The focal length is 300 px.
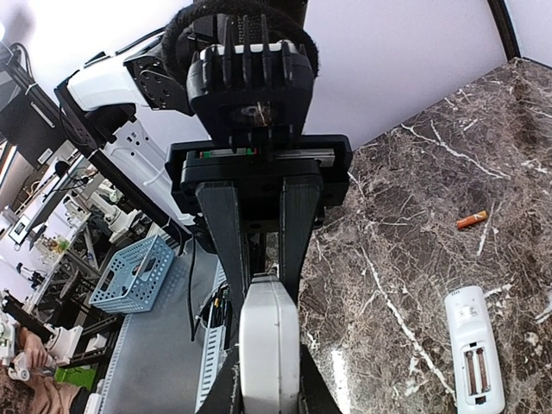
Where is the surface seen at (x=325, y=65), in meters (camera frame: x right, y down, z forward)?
(0.118, -0.289, 0.549)

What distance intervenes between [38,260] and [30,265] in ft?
0.79

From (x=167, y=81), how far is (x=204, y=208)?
0.13m

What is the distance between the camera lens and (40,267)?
8.719 ft

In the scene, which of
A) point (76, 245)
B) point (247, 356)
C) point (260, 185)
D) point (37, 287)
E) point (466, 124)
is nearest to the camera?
point (247, 356)

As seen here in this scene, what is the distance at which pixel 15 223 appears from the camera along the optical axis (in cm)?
259.7

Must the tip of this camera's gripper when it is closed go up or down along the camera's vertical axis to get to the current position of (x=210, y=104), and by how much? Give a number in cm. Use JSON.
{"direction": "up", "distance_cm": 8.2}

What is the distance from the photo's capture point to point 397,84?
1.829 feet

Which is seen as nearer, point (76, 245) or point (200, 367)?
point (200, 367)

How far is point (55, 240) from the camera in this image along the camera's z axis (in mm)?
2793

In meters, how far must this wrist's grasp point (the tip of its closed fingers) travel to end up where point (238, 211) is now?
0.07

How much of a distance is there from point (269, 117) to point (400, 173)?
0.44 m

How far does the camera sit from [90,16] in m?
0.47

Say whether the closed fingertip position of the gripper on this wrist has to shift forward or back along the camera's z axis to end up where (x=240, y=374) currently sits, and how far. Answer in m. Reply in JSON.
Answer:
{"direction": "back", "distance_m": 0.022}

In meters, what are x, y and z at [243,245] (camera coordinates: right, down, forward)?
(-0.011, 0.018, 0.138)

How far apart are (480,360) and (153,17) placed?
735mm

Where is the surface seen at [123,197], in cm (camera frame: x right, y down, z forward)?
(-70.8, -4.8, 133.8)

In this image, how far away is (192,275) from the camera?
2.182 feet

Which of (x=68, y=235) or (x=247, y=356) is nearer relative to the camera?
(x=247, y=356)

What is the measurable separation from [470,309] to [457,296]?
0.077 feet

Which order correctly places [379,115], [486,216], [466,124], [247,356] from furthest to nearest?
[379,115], [466,124], [486,216], [247,356]

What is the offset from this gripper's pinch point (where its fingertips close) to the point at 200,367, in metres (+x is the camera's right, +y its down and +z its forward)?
(-0.114, 0.219, 0.348)

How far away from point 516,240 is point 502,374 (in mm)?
158

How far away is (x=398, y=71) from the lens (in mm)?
543

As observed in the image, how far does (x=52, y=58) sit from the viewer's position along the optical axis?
0.51 m

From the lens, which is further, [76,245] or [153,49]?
[76,245]

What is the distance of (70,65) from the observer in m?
0.53
